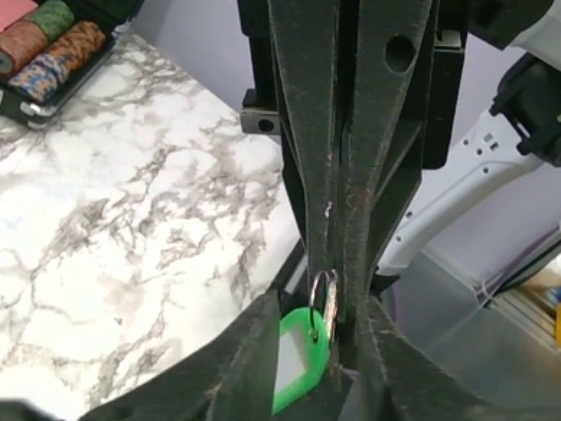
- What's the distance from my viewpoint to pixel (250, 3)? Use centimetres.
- 17.3 cm
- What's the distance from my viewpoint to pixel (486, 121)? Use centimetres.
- 50.1 cm
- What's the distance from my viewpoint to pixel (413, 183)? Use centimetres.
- 19.9 cm
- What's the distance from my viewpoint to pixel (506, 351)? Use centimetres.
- 85.2 cm
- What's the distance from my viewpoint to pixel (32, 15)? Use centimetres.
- 72.3 cm
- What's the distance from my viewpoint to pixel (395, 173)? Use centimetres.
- 19.5 cm
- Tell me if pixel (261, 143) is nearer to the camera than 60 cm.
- No
